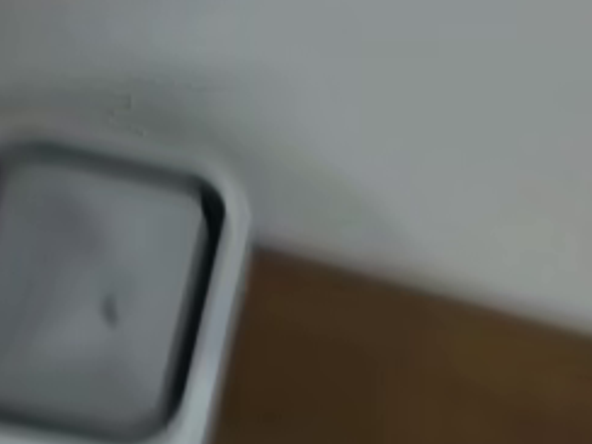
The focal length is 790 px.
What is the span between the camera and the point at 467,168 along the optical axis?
27.1cm

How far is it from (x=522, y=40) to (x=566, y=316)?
0.151 meters

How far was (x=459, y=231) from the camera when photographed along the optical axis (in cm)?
30.0

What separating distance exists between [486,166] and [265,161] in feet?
0.266

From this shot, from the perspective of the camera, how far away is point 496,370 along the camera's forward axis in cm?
31.9

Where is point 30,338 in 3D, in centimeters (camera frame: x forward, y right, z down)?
(23.4, -7.7, 3.4)

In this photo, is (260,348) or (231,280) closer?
(231,280)

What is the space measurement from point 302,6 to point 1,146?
0.332ft

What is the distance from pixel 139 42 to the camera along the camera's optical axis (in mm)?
263

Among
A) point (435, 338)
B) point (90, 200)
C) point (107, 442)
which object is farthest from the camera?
point (435, 338)

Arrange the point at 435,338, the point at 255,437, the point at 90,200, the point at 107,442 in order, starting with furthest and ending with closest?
1. the point at 435,338
2. the point at 255,437
3. the point at 90,200
4. the point at 107,442

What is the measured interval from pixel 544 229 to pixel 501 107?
0.208 feet

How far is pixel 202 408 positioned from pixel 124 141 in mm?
86

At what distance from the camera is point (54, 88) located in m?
0.293

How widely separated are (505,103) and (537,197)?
46mm

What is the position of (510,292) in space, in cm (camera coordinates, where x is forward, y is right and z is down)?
(32.6, 9.1, 3.0)

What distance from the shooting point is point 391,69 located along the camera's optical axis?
243 millimetres

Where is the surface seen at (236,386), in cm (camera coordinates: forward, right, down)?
(30.3, -2.2, 6.4)

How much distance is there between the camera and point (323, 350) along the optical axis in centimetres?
31.5

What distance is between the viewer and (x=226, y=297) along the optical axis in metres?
0.241

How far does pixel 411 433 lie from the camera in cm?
30.0

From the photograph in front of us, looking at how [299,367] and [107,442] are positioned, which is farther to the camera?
[299,367]

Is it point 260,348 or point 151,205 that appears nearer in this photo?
point 151,205
